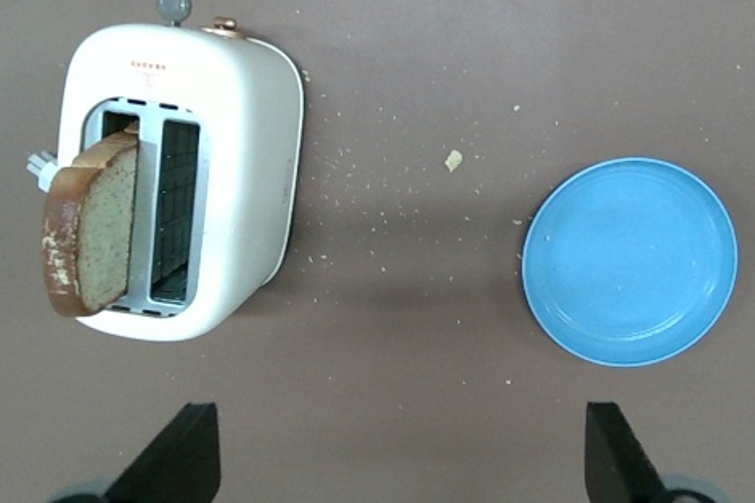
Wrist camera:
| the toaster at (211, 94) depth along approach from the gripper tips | 25.8 centimetres |
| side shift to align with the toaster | Left by 14.5 centimetres |
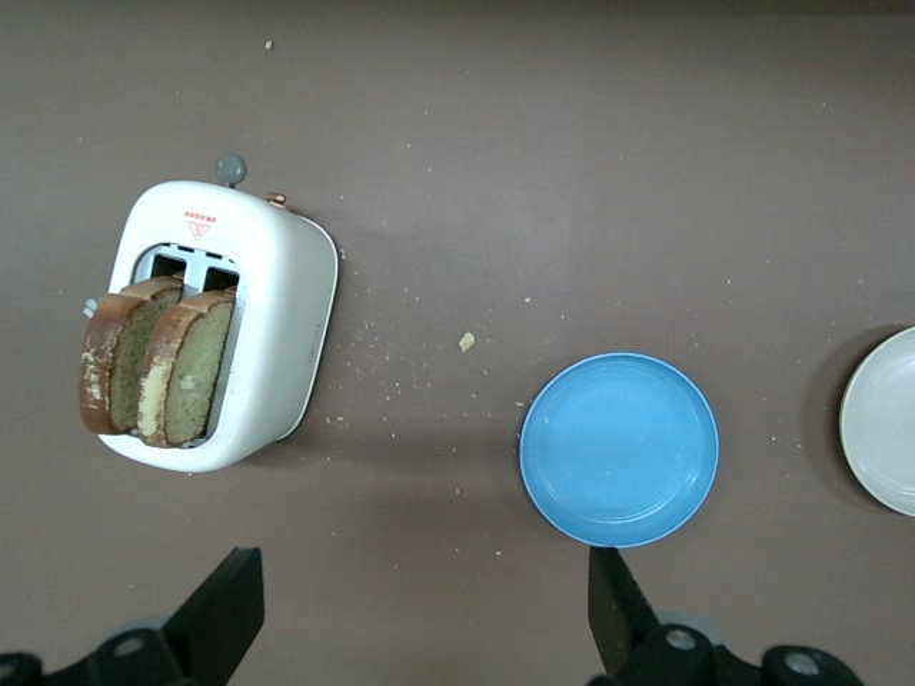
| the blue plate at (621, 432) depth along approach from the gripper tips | 39.9 centimetres |
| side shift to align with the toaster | Left by 16.5 centimetres |
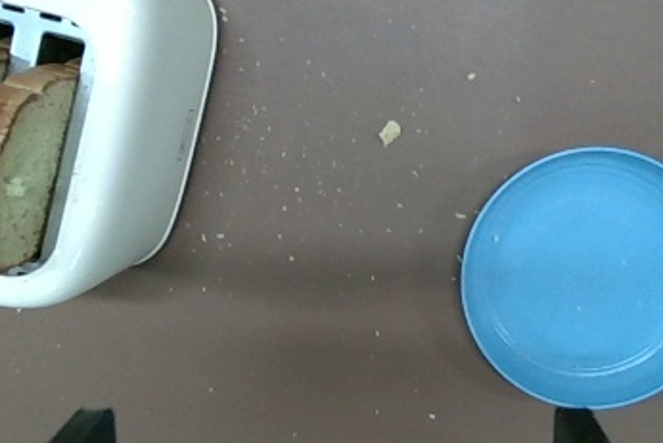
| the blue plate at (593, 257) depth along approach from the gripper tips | 39.9 centimetres |
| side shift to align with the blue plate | Right by 17.0 centimetres |
